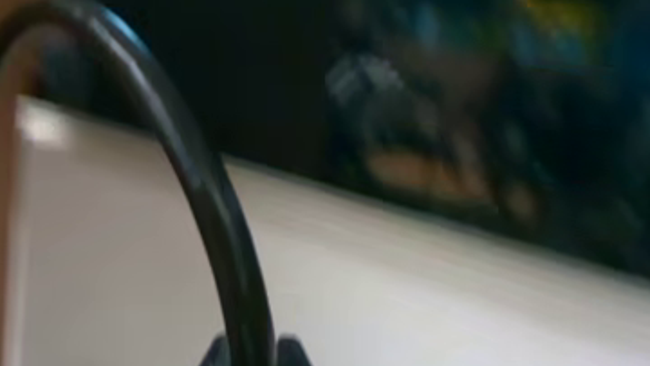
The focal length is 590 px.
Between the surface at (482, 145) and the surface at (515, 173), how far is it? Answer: The surface at (482, 145) lies at a distance from the surface at (515, 173) of about 3.6 centimetres.
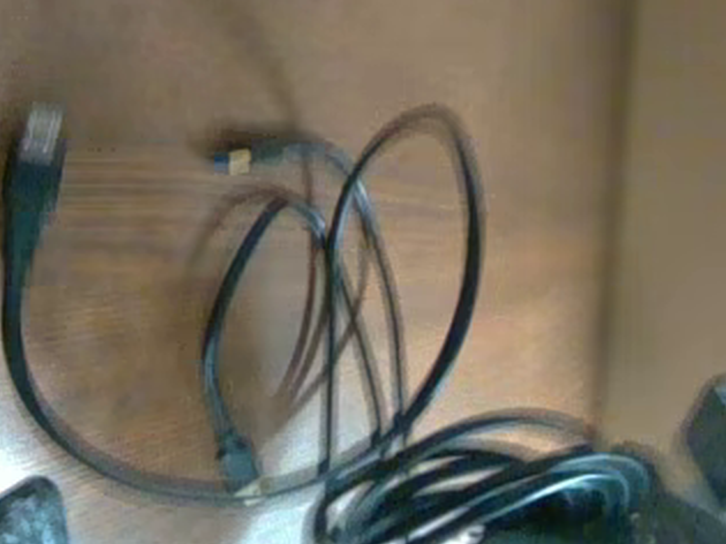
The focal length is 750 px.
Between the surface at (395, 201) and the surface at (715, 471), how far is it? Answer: The surface at (395, 201) lies at a distance from the surface at (715, 471) of about 21.9 centimetres.
